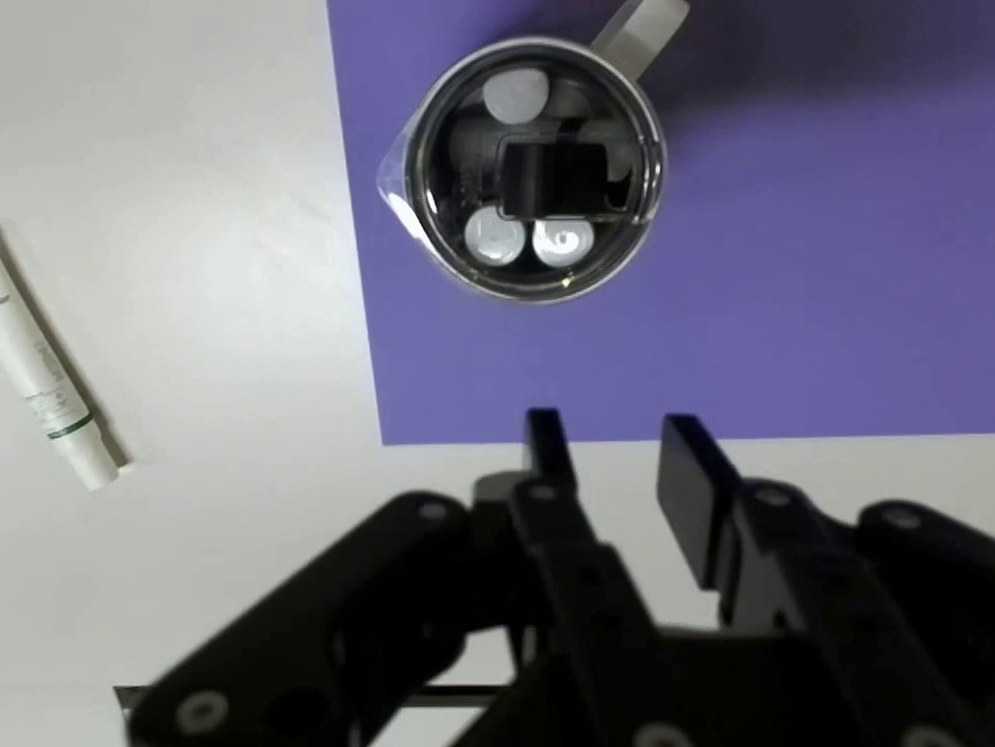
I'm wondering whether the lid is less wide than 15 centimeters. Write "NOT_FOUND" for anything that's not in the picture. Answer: yes
